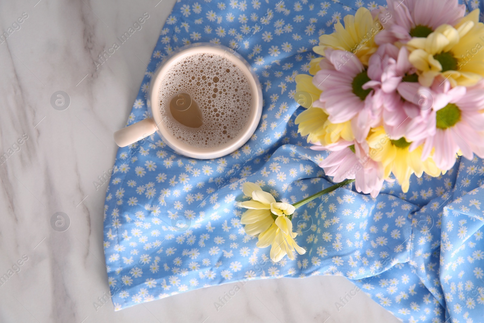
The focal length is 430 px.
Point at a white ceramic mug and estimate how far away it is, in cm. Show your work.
Pixel: (158, 119)
Opposite edges: (117, 143), (256, 77)
Size in pixels = √((256 − 117)² + (143 − 77)²) = 154 px
True size ≈ 12.5 cm
Distance = focal length × true size ÷ size in pixels = 430 × 12.5 ÷ 154 = 34.9 cm
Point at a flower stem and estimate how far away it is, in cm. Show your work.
Pixel: (322, 192)
Opposite edges: (293, 205), (354, 179)
Size in pixels = √((354 − 293)² + (205 − 179)²) = 66 px
True size ≈ 5.3 cm
Distance = focal length × true size ÷ size in pixels = 430 × 5.3 ÷ 66 = 34.5 cm
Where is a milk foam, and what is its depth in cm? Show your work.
Pixel: (210, 97)
Opposite edges: (187, 58), (228, 141)
Size in pixels = √((228 − 187)² + (141 − 58)²) = 93 px
True size ≈ 7.8 cm
Distance = focal length × true size ÷ size in pixels = 430 × 7.8 ÷ 93 = 36.1 cm
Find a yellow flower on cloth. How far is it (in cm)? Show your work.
Pixel: (269, 222)
Opposite edges: (244, 183), (293, 258)
Size in pixels = √((293 − 244)² + (258 − 183)²) = 90 px
True size ≈ 7.2 cm
Distance = focal length × true size ÷ size in pixels = 430 × 7.2 ÷ 90 = 34.4 cm
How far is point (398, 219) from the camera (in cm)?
37.0
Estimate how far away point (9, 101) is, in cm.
39.8
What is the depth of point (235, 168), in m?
0.386
